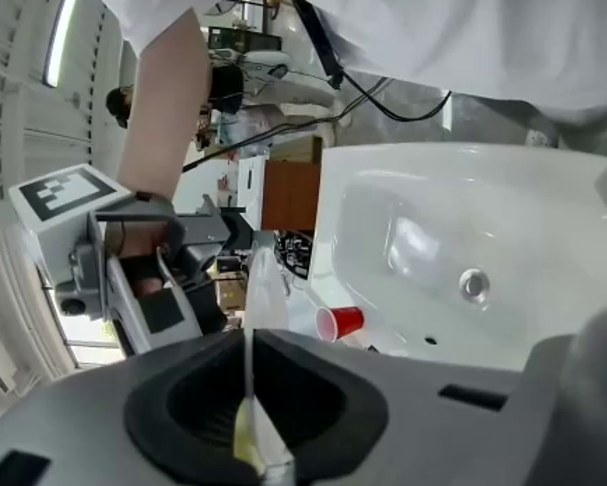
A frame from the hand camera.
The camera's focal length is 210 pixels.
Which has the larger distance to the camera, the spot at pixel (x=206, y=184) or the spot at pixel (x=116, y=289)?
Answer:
The spot at pixel (x=206, y=184)
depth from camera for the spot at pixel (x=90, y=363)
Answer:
326.6 centimeters
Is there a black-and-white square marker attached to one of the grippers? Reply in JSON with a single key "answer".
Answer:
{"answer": "yes"}
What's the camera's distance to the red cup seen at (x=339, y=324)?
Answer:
39.2 centimeters
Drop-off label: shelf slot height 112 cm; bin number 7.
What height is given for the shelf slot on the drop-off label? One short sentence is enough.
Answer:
The shelf slot height is given as 112 cm.
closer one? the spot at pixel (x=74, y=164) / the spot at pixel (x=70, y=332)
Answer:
The spot at pixel (x=74, y=164)
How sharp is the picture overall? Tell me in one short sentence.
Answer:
The picture is somewhat soft and grainy, with the closest parts at the bottom blurred.
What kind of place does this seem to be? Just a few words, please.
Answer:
An indoor workshop or lab
